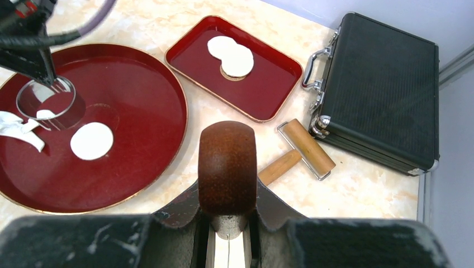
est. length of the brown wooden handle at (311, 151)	10.3 centimetres
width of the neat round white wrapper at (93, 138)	6.2 centimetres
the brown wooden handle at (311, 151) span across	3.1 centimetres
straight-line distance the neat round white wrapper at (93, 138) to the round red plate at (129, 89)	10.7 centimetres
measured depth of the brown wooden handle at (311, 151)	40.2 centimetres
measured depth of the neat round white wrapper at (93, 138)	38.3 centimetres
